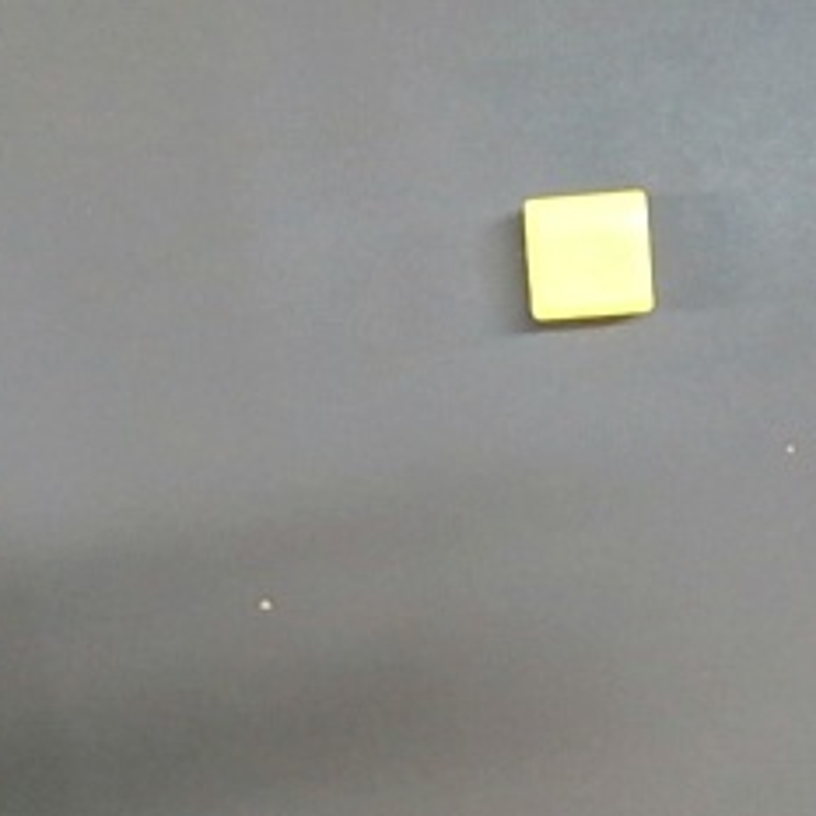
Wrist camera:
Teleop here, how wide is the yellow block at pixel (590, 257) so I can set the jaws? Tell me briefly.
Close to 2.1 in.
Need depth of the yellow block at pixel (590, 257) from the camera. Tell me briefly.
21.8 in.
